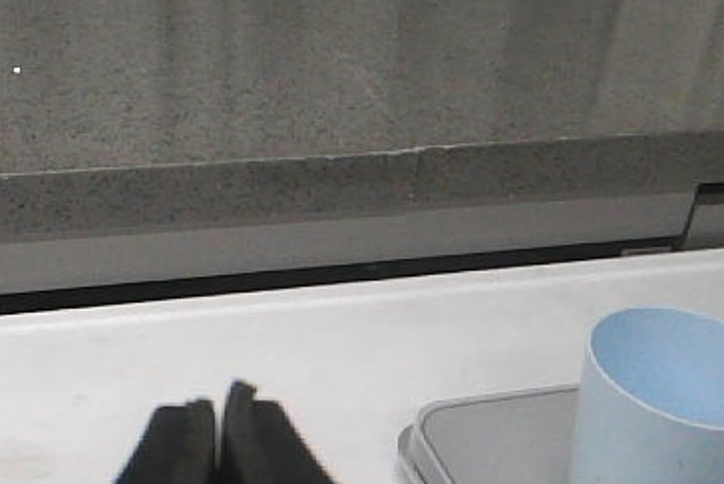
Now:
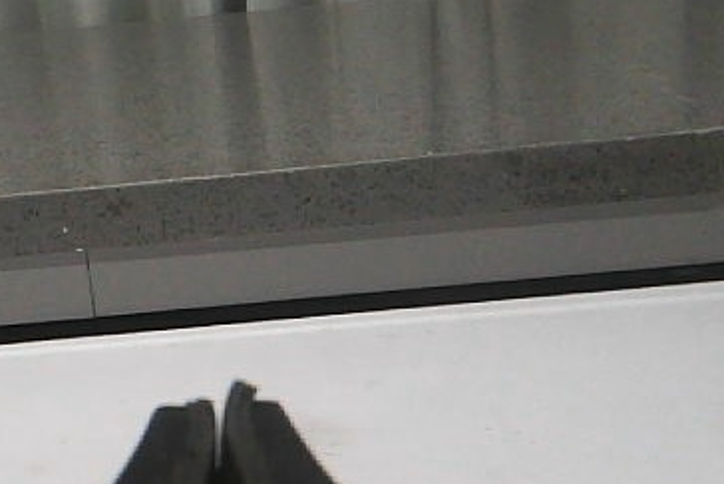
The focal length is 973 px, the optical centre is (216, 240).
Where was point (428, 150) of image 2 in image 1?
[147, 157]
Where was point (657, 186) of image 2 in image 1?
[352, 199]
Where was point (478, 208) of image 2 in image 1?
[191, 215]
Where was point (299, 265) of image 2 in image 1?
[13, 263]
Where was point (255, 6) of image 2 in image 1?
out of view
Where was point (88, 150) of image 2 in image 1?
out of view
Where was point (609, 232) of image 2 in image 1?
[310, 234]
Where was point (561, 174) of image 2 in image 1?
[269, 187]
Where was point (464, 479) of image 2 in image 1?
out of view
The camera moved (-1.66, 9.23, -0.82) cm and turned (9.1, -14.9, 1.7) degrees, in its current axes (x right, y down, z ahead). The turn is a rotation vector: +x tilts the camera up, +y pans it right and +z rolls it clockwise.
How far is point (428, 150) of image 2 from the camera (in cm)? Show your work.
In image 1: (147, 157)
Lens distortion: small
Without the rotation = (147, 157) rotated by (-9.1, 14.9, -1.7) degrees = (403, 311)
Shift in y = 311 - 150 = 161 px
Pixels from centre = 311 - 240 = 71 px
Depth = (focal length × move down - pixels from centre × move ahead) / shift = (973 × 9.23 - 71 × (-0.82)) / 161 = (8980.79 - (-58.22)) / 161 = 9039.01 / 161 = 56.1 cm
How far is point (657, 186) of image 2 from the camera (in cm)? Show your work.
In image 1: (352, 199)
Lens distortion: small
Without the rotation = (352, 199) rotated by (-9.1, 14.9, -1.7) degrees = (629, 349)
Shift in y = 349 - 186 = 163 px
Pixels from centre = 349 - 240 = 109 px
Depth = (focal length × move down - pixels from centre × move ahead) / shift = (973 × 9.23 - 109 × (-0.82)) / 163 = (8980.79 - (-89.38)) / 163 = 9070.17 / 163 = 55.6 cm
